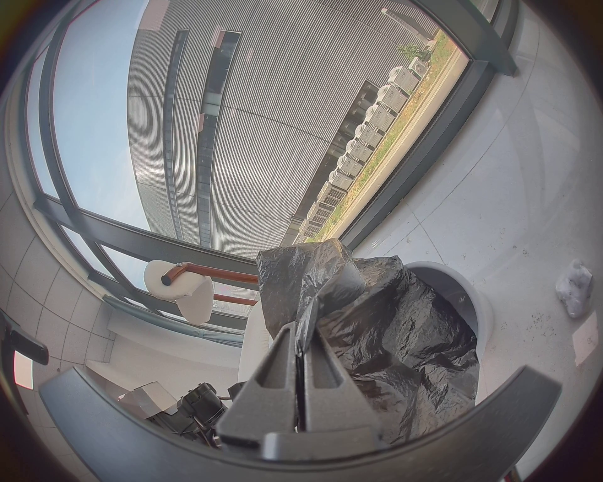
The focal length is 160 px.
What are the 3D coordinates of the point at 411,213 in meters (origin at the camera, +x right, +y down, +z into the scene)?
(0.410, -0.102, 0.528)

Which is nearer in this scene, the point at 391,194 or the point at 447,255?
the point at 447,255

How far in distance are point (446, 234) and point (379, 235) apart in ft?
0.96

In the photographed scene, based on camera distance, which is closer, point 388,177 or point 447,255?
point 447,255

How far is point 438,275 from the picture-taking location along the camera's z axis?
211 millimetres

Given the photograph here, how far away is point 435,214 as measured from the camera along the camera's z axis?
1.414 feet

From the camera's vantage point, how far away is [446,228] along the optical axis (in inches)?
15.22

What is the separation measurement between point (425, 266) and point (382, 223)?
47.5 cm

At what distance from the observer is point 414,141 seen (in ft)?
1.57

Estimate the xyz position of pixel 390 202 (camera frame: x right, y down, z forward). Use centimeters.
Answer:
(35.9, -15.3, 59.4)

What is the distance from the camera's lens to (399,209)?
58.4 cm

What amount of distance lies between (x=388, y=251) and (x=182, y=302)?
85.8 cm

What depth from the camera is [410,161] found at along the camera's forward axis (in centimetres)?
50.5

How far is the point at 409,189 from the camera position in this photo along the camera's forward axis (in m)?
0.54

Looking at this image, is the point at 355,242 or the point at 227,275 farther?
the point at 355,242

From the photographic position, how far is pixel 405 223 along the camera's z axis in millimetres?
544

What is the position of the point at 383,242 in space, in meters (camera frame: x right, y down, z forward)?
(0.345, 0.005, 0.630)

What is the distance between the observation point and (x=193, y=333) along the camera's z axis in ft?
7.01

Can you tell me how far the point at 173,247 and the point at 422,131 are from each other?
4.405 feet

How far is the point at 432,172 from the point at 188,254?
4.044 ft

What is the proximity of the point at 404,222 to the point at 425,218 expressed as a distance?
0.09m
